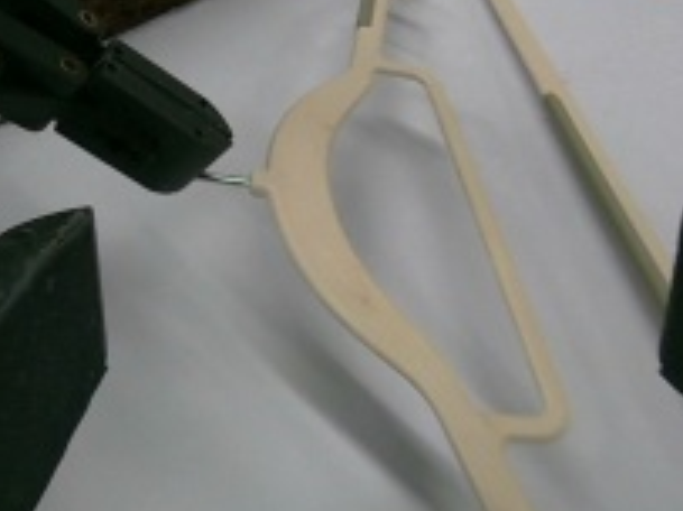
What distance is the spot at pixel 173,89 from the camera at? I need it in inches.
~7.3 inches
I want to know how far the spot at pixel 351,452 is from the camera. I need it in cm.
~20.3 centimeters
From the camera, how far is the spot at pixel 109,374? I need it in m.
~0.226 meters
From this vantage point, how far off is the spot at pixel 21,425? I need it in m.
~0.076 meters
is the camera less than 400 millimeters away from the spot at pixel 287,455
Yep
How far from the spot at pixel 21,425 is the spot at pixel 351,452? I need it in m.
~0.137 meters
